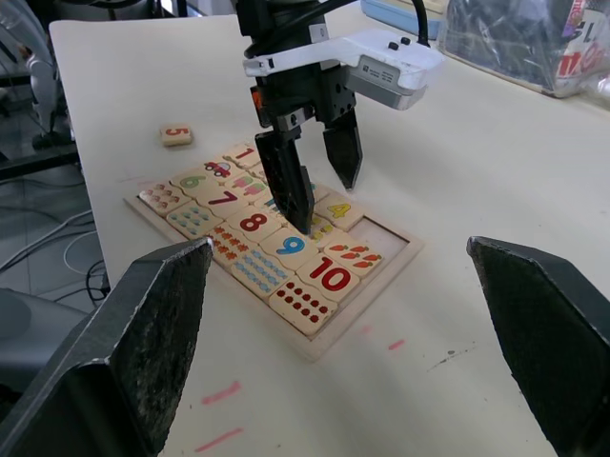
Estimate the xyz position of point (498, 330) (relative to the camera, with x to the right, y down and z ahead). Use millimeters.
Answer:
(47, 25, 89)

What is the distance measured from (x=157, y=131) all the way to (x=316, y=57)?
0.230 meters

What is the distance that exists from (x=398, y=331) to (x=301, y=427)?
0.261ft

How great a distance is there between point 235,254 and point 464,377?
15.6 cm

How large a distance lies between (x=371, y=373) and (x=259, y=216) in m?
0.139

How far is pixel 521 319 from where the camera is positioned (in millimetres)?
79

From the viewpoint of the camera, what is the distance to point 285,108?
22.8cm

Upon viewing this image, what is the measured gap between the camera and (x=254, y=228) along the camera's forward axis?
0.892 feet

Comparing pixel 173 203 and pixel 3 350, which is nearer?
pixel 173 203

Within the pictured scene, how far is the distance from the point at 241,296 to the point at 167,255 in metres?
0.156

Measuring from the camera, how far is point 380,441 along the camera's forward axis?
0.569ft

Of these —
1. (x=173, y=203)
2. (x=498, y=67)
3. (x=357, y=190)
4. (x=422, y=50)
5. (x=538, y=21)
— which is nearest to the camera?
(x=422, y=50)

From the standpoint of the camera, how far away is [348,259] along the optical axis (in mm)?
254

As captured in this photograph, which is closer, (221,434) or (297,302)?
(221,434)

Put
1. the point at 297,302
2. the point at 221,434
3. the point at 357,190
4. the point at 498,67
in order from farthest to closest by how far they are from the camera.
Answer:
the point at 498,67
the point at 357,190
the point at 297,302
the point at 221,434

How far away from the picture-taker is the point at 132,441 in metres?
0.062

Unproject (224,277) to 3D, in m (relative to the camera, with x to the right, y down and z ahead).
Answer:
(-0.051, 0.033, 0.239)

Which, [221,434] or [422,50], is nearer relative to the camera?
[221,434]

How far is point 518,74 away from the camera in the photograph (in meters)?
0.520

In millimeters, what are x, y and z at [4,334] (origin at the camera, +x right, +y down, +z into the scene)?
(-274, 98, 335)

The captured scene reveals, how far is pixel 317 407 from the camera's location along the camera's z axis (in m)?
0.184

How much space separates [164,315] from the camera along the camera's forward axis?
0.072 m
